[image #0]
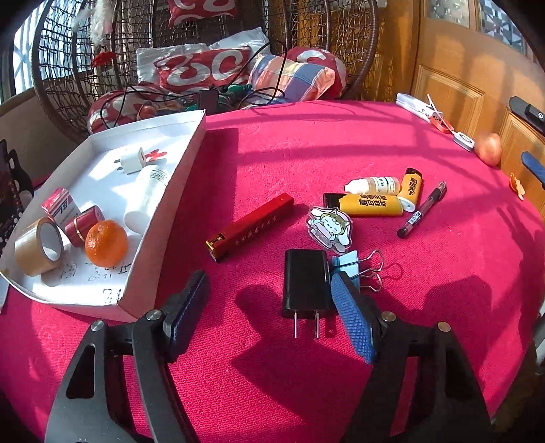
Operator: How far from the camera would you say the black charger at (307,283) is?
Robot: 11.9 cm
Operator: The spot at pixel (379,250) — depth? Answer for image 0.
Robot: 15.4 cm
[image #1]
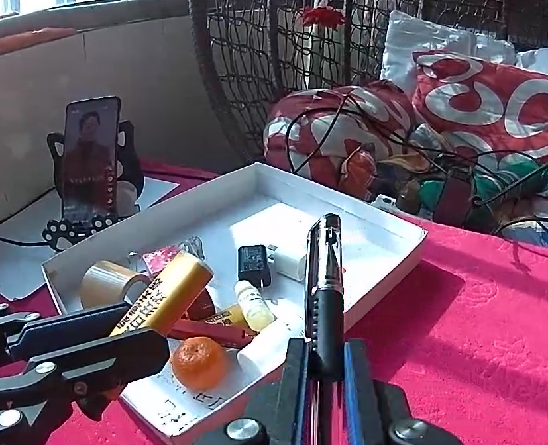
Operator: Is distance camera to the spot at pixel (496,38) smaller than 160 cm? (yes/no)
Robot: yes
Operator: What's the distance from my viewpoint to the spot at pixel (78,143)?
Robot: 44.3 cm
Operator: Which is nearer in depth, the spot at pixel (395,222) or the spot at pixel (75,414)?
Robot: the spot at pixel (75,414)
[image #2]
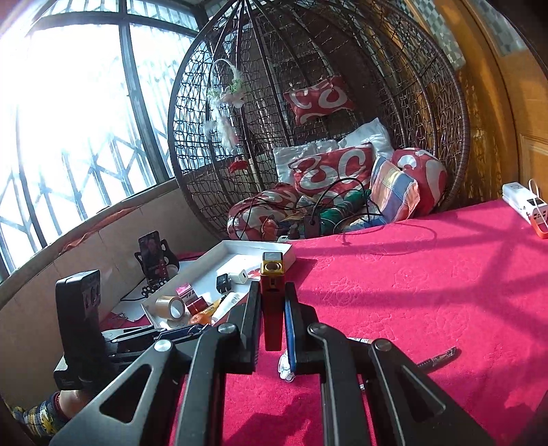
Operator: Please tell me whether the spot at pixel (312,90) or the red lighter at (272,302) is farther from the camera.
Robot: the spot at pixel (312,90)
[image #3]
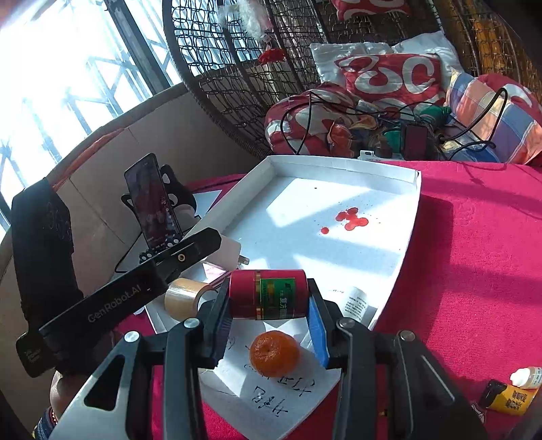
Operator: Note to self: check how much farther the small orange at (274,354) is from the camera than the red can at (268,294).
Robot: 3.7 cm
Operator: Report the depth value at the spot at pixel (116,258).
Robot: 39.1 cm
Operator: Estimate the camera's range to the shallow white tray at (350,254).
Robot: 20.5 cm
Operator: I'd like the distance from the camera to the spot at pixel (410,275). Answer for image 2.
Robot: 27.8 cm
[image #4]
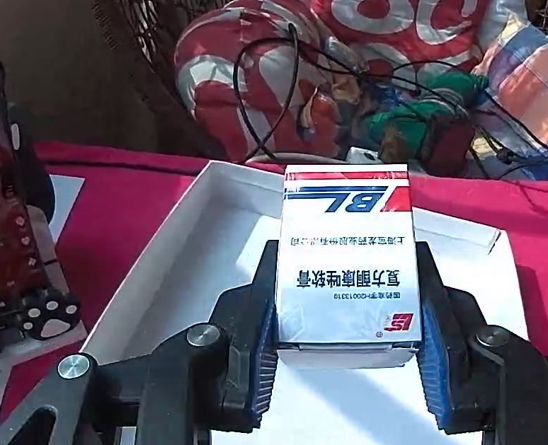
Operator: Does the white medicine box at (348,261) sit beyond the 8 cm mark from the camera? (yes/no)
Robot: yes
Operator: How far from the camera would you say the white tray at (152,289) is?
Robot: 29.4 cm
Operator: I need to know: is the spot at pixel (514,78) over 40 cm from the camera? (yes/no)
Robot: yes
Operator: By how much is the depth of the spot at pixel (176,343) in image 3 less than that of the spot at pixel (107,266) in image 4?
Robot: 25.1 cm
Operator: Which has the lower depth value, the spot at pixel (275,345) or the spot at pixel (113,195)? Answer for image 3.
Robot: the spot at pixel (275,345)
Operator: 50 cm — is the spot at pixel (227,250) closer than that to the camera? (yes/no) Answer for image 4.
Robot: yes
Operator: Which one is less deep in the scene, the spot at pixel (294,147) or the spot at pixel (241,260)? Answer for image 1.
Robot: the spot at pixel (241,260)
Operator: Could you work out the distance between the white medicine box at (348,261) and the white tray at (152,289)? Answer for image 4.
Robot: 22.4 cm
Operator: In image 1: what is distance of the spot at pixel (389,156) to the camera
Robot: 63.1 cm
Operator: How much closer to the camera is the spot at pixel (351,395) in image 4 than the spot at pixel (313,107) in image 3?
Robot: 10.6 cm
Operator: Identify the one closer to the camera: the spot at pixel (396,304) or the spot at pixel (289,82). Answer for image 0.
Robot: the spot at pixel (396,304)
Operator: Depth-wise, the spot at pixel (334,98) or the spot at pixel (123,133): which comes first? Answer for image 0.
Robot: the spot at pixel (123,133)
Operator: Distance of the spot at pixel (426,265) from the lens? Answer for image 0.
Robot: 14.1 cm
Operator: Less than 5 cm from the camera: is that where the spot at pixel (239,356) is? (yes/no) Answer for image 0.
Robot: no
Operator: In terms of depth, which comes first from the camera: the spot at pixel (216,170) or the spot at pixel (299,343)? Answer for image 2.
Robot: the spot at pixel (299,343)
